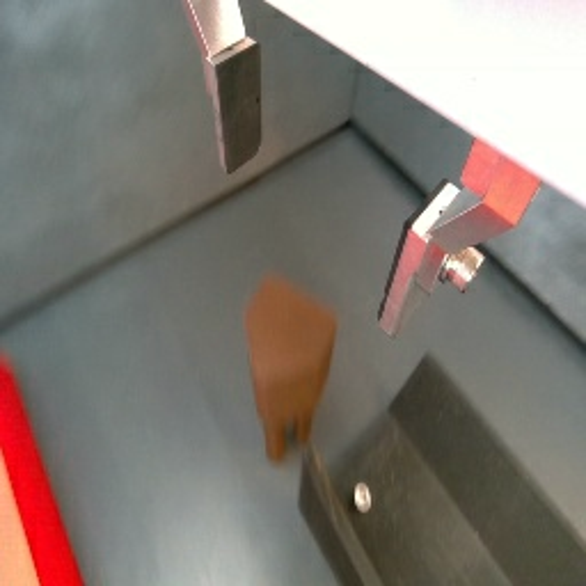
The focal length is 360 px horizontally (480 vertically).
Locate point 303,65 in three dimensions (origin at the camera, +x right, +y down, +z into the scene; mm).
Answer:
(17, -168, 347)

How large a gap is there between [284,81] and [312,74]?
0.032 m

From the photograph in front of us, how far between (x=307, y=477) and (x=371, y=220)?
21.3 centimetres

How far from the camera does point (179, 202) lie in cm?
32.3

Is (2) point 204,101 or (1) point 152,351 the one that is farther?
(2) point 204,101

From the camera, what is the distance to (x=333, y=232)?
327 mm

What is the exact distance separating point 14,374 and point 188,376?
128 millimetres

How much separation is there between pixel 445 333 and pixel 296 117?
0.688 ft

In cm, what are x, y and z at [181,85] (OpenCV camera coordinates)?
(-9.1, -13.8, 31.2)

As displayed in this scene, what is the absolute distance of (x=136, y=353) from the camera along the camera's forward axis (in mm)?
269

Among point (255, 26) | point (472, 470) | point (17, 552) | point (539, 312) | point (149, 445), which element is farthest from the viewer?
point (255, 26)

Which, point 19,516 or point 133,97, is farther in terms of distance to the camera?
point 133,97

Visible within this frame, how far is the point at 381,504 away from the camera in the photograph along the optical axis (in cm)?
21.5

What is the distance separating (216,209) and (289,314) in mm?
199

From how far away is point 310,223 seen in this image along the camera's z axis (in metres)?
0.332

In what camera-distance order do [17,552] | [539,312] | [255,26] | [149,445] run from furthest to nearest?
[255,26]
[539,312]
[149,445]
[17,552]

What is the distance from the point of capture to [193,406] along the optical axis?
0.821 ft

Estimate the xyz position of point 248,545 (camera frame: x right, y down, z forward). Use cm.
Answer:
(-2.2, 11.1, 21.1)

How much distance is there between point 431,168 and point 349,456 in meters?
0.222

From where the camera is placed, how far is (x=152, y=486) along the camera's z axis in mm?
226

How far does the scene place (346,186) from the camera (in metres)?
0.356

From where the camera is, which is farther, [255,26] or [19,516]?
[255,26]

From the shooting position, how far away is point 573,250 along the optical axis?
0.890 feet
